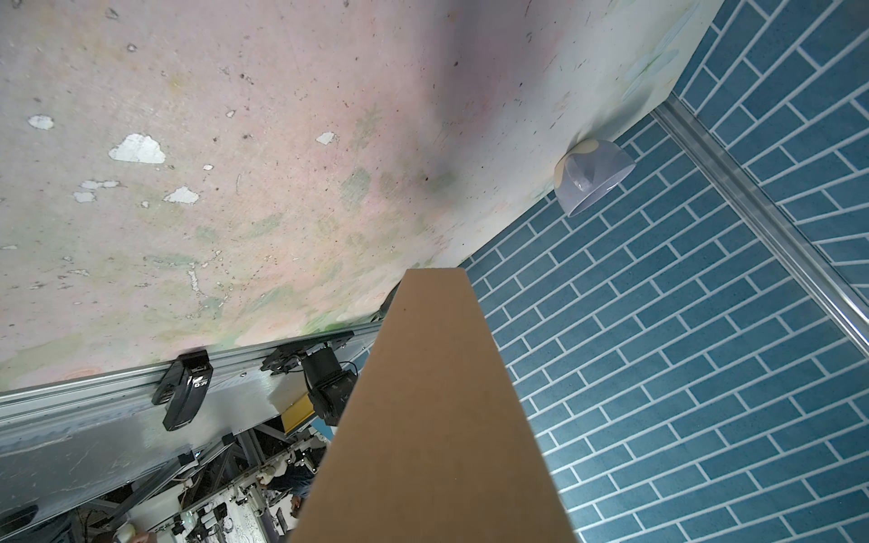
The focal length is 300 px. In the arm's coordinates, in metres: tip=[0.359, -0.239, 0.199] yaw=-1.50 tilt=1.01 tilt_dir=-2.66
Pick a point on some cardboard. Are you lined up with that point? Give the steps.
Cardboard: at (384, 479)
Going straight down, the gripper lands at: (179, 35)
Error right in the picture ≈ 0.001 m
Error up in the picture ≈ 0.045 m, after correcting for the viewing angle (in raw pixels, the point is below the landing spot)
Picture right, in the arm's axes = (cos(yaw), sin(yaw)) = (cos(-1.50), sin(-1.50)) = (0.071, -0.997)
Picture up, in the arm's axes = (-sin(yaw), cos(yaw)) = (0.997, 0.071)
Move = error right · picture right + error up · picture up = 0.001 · (0.071, -0.997) + 0.045 · (0.997, 0.071) = (0.045, 0.002) m
New position = tip + move = (0.359, -0.239) + (0.045, 0.002) = (0.404, -0.237) m
Length of the move = √(0.045² + 0.002²) = 0.045 m
Lined up (within 0.02 m)? 0.045 ≥ 0.02, so no
